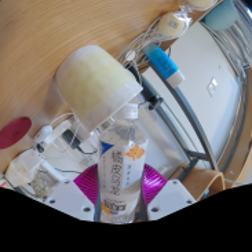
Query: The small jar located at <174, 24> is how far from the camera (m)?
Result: 0.129
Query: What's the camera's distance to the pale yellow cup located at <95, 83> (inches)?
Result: 4.2
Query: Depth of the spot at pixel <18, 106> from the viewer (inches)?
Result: 3.9
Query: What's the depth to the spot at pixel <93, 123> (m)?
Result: 0.117
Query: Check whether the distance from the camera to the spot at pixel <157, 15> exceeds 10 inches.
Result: No.
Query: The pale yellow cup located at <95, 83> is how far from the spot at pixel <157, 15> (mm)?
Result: 174
